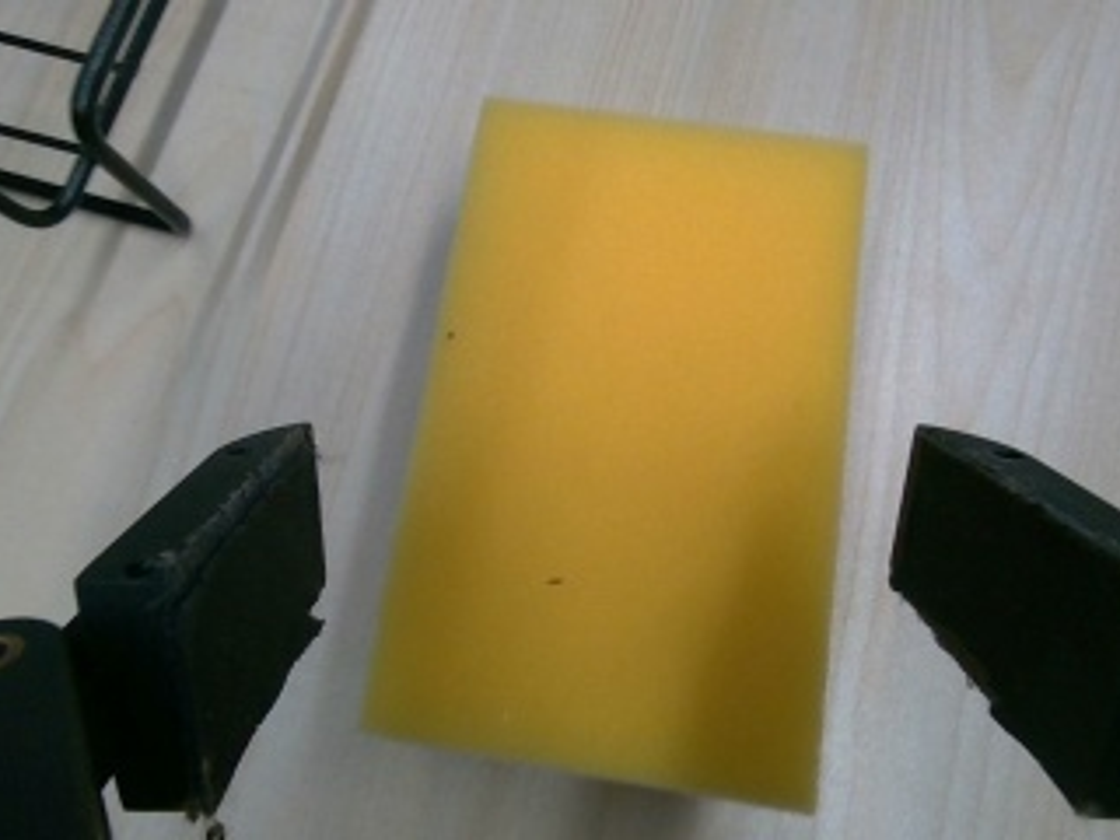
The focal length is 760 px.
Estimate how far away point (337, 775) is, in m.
0.142
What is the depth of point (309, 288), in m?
0.163
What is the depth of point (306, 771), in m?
0.142
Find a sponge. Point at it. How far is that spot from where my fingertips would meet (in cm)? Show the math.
Where the fingertips would meet: at (611, 463), depth ~ 11.2 cm
Sponge: at (638, 439), depth ~ 12.0 cm
Ahead = object depth - fingertip depth = 12.0 - 11.2 = 0.8 cm
Right of the fingertips ~ 0.5 cm
Down from the fingertips ~ -0.3 cm
Distance = sqrt(ahead**2 + right**2 + down**2) = sqrt(0.8**2 + 0.5**2 + (-0.3)**2) = 1.0 cm
